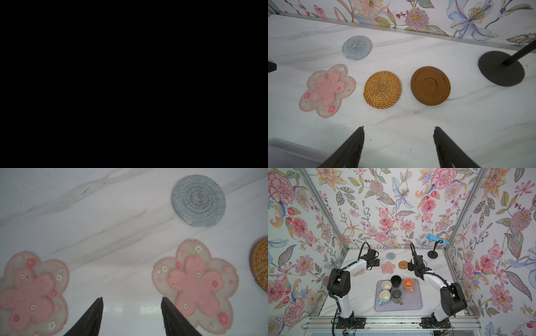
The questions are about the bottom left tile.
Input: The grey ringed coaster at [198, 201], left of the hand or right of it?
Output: Pretty sure it's right.
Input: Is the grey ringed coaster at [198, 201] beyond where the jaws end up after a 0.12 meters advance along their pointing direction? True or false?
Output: true
